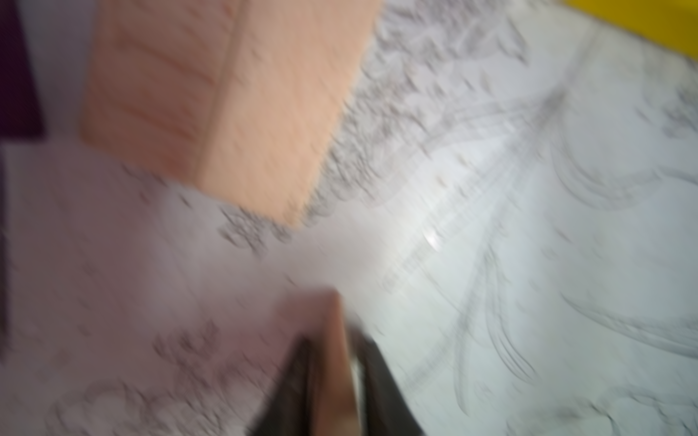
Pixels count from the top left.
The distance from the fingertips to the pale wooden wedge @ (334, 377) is 1.9 cm.
